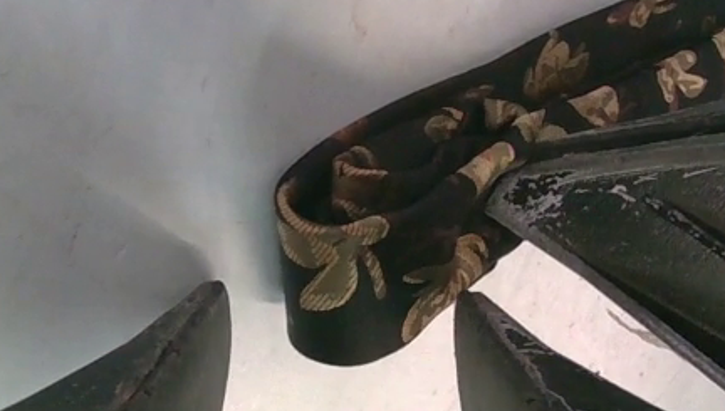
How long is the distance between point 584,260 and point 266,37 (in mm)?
88

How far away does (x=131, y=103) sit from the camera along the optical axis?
12.6cm

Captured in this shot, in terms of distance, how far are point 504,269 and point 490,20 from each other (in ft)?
0.264

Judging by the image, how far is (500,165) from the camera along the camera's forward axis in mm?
167

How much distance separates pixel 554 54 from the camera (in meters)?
0.203

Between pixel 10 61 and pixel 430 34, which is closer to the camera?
pixel 10 61

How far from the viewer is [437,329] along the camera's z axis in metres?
0.214

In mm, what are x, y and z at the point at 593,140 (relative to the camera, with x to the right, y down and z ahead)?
(54, -15, 172)

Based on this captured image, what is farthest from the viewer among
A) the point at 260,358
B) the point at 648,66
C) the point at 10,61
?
the point at 648,66

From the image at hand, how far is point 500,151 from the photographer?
16.9 centimetres

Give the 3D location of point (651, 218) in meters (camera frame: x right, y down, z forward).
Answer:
(0.064, 0.003, 0.160)

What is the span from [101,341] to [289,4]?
0.075m

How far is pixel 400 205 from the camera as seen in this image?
15.0 centimetres

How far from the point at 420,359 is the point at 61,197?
0.402 feet

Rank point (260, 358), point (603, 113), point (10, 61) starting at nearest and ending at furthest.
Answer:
point (10, 61) < point (260, 358) < point (603, 113)

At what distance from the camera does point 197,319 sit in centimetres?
12.2

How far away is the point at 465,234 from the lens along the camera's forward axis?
0.531 ft

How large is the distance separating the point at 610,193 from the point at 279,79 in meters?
0.077

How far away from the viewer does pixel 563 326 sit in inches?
10.67

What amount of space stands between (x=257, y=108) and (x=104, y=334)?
5.3cm

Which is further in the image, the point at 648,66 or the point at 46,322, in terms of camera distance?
the point at 648,66

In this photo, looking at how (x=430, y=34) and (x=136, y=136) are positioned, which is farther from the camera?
(x=430, y=34)

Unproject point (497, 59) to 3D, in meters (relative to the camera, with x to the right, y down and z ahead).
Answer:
(0.035, -0.038, 0.189)
